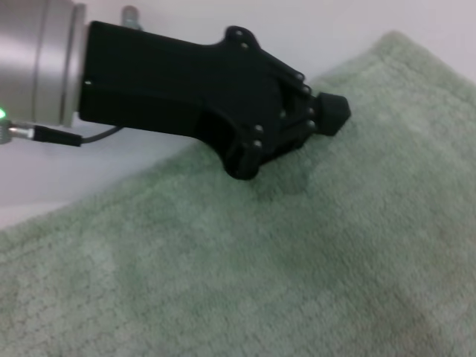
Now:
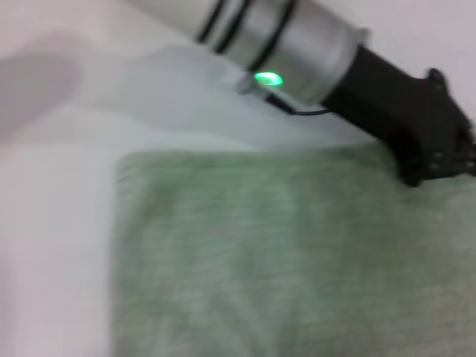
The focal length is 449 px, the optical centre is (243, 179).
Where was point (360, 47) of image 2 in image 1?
[92, 25]
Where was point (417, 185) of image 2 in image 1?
[255, 175]
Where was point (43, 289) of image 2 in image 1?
out of view
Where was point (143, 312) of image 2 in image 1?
out of view
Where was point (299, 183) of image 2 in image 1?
[119, 226]
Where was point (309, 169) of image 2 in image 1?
[128, 204]
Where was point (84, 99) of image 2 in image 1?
out of view
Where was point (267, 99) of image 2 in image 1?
[35, 137]
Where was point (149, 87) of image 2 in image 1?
out of view
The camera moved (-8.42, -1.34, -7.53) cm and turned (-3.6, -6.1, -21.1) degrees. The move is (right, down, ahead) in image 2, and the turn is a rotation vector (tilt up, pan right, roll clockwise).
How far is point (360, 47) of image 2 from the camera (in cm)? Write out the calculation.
Match in image 1: (92, 25)
Lens distortion: small
Corrected for the turn = (92, 25) rotated by (3.6, 6.1, 21.1) degrees = (209, -39)
Disparity in x = 209 - 360 = -151 px
Pixels from centre = 209 - 243 = -34 px
Depth = (focal length * move right - pixels from centre * move ahead) / disparity = (449 * (-8.42) - (-34) * (-7.53)) / (-151) = (-3780.58 - 256.02) / (-151) = -4036.6 / (-151) = 26.7 cm
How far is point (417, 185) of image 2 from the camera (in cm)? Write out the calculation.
Match in image 1: (255, 175)
Lens distortion: small
Corrected for the turn = (255, 175) rotated by (3.6, 6.1, 21.1) degrees = (308, 161)
Disparity in x = 308 - 417 = -109 px
Pixels from centre = 308 - 243 = 65 px
Depth = (focal length * move right - pixels from centre * move ahead) / disparity = (449 * (-8.42) - 65 * (-7.53)) / (-109) = (-3780.58 - (-489.45)) / (-109) = -3291.13 / (-109) = 30.2 cm
